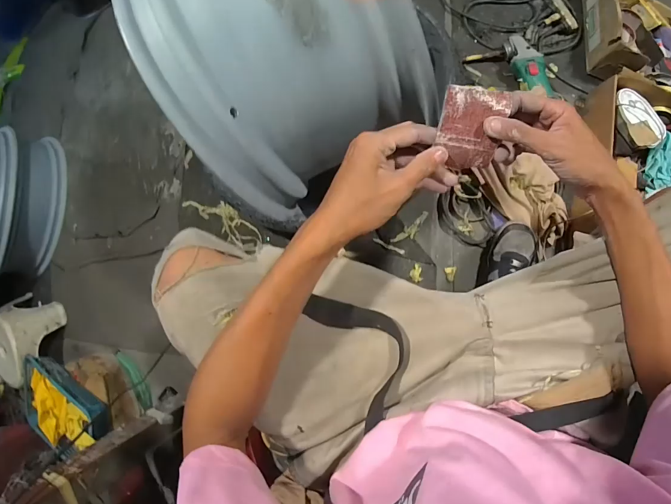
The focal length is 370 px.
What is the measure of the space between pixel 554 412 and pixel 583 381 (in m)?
0.051

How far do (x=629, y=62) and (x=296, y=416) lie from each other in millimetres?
899

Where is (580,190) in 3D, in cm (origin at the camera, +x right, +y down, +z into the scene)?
(22.6, -6.6, 29.1)

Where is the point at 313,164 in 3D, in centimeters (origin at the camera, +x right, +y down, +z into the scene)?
(-2.9, -10.4, 43.6)

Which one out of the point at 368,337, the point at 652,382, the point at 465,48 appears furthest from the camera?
the point at 465,48

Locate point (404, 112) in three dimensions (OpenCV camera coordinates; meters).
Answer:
(0.070, -0.157, 0.387)

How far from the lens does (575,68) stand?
2.155ft

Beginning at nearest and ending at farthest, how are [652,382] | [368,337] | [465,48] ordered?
[652,382] < [368,337] < [465,48]

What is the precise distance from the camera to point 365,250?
74.2cm

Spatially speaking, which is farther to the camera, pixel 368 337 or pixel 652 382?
pixel 368 337

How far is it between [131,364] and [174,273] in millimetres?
677

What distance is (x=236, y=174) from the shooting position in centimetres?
36.2

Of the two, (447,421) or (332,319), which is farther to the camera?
(332,319)

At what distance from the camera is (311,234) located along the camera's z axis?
310mm

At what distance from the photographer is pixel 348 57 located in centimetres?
31.4

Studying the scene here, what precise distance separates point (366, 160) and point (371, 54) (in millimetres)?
111

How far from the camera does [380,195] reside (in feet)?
1.002

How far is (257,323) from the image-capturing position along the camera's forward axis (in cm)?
31.5

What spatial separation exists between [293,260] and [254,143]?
0.426ft

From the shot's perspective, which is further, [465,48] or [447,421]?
[465,48]

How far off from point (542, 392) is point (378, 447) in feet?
0.590

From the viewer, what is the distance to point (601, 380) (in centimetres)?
30.3

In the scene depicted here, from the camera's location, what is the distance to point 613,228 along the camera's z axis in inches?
10.92
